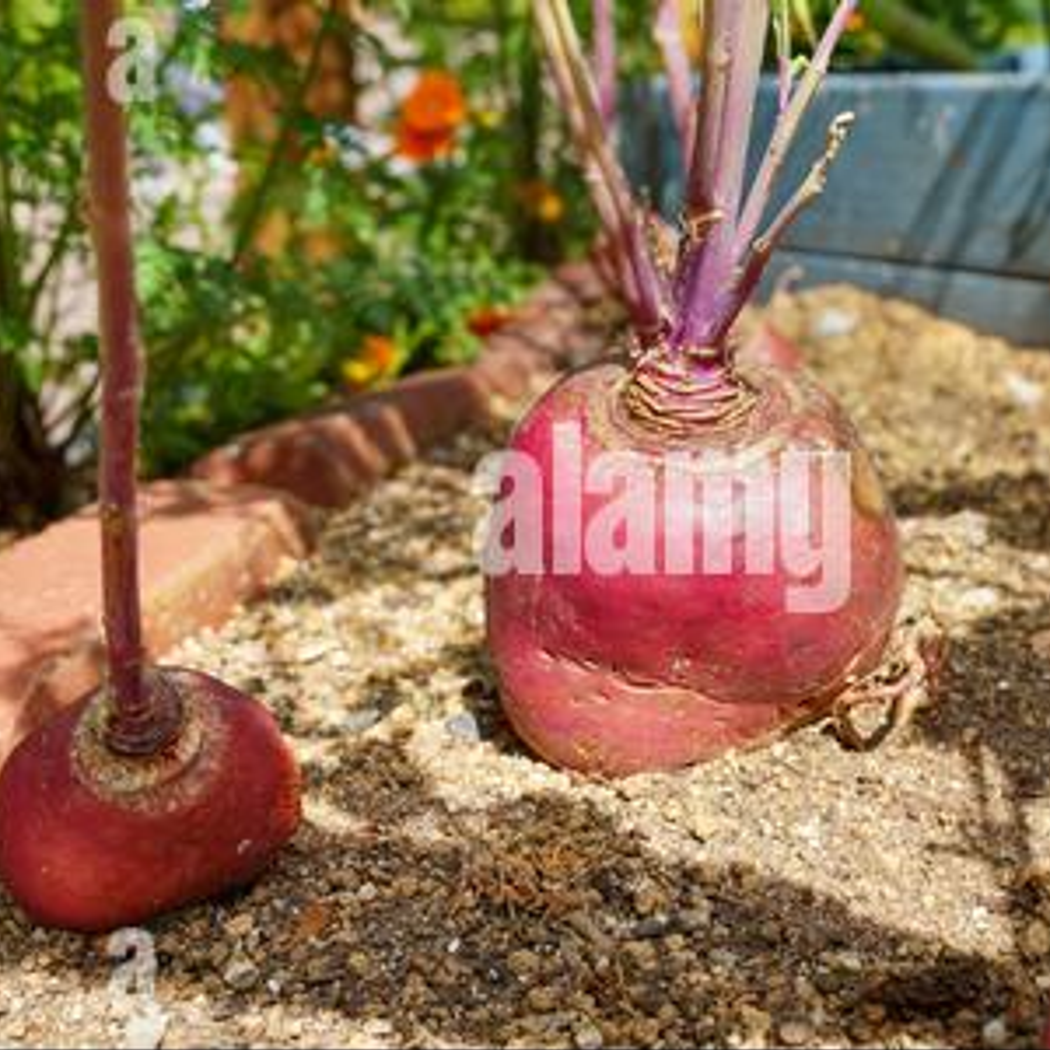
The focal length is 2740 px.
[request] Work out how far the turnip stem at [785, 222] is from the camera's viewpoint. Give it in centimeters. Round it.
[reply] It's about 70 centimeters away.
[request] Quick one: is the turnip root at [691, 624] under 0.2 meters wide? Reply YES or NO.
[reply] YES
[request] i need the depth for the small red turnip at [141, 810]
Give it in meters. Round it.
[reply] I'd estimate 0.64 meters.
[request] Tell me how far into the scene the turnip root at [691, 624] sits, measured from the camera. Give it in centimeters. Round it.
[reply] Approximately 70 centimeters.
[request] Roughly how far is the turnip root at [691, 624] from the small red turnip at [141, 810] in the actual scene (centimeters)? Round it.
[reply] It's about 15 centimeters.
